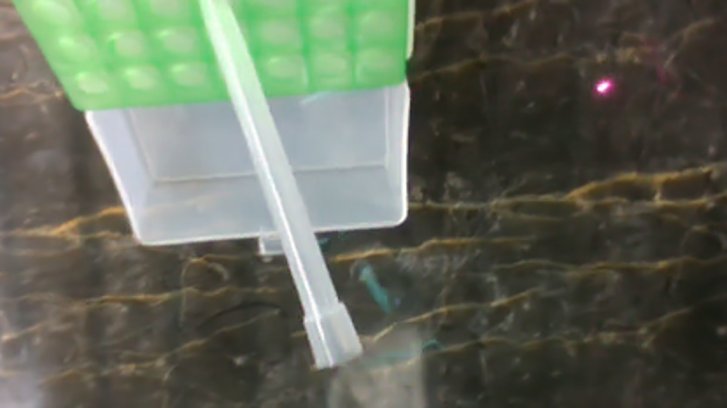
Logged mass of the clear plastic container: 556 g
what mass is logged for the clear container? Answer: 556 g
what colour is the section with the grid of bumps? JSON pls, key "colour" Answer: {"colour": "green"}
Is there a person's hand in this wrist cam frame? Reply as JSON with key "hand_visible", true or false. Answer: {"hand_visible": false}
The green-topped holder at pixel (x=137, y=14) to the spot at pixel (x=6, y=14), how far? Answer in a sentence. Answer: That's roughly 152 millimetres.
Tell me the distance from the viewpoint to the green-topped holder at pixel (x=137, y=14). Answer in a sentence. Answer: It's about 249 millimetres away.
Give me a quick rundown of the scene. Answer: A translucent plastic container with a bumpy section sits at the top left on a shiny, dark, veined surface. A long pale bar runs diagonally across it and ends in a thicker tip. There's also a bright pinkish spot off to the right.
